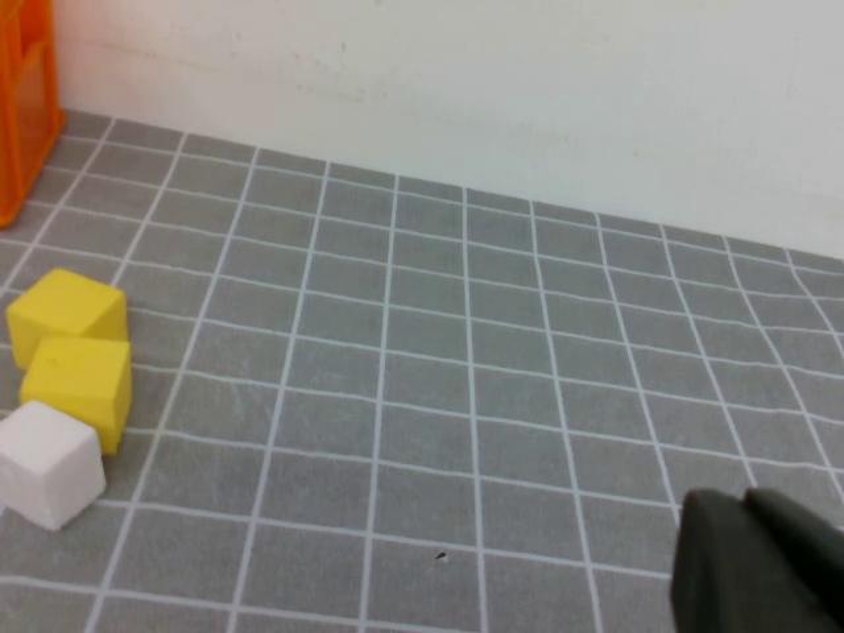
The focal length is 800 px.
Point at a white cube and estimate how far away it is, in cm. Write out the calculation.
Position in the image: (45, 463)
Endpoints: (52, 408), (52, 529)
Size in the image = 529 - 408 = 121 px
Real size ≈ 4.8 cm
Distance = focal length * real size / size in the image = 800 * 4.8 / 121 = 31.7 cm
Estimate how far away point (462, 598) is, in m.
0.348
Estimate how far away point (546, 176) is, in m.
0.633
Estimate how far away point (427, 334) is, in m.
0.479
